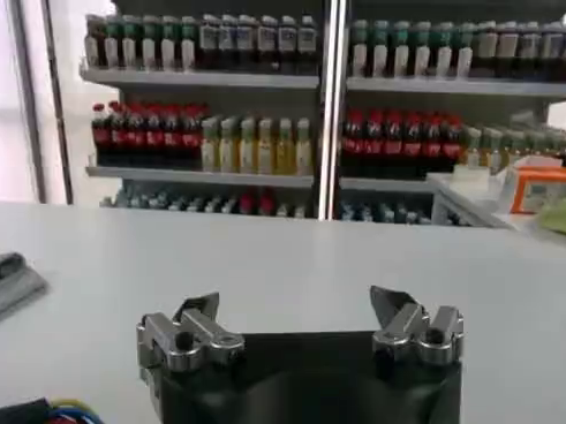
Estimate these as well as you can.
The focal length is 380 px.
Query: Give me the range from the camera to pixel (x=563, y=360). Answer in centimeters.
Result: 32.9
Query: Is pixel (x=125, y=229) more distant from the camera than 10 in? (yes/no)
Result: yes
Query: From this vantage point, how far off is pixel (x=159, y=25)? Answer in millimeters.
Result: 1409
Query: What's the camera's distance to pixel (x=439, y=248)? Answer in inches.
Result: 23.1
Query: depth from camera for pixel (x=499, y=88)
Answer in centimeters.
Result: 130.1
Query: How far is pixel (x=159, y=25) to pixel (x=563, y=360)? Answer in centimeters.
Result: 152.2
